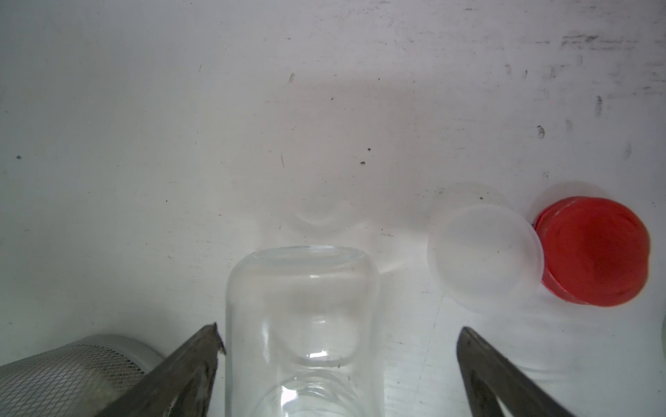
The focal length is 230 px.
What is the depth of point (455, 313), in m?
0.164
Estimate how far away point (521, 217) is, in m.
0.160
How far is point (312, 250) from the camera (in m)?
0.178
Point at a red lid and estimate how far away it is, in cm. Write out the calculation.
Pixel: (593, 235)
Edges: (587, 303), (595, 198)
Span in pixels = √((595 − 587)² + (303 − 198)²) = 105 px
Physical span ≈ 6.1 cm
Depth = focal length × physical span / span in pixels = 230 × 6.1 / 105 = 13.4 cm
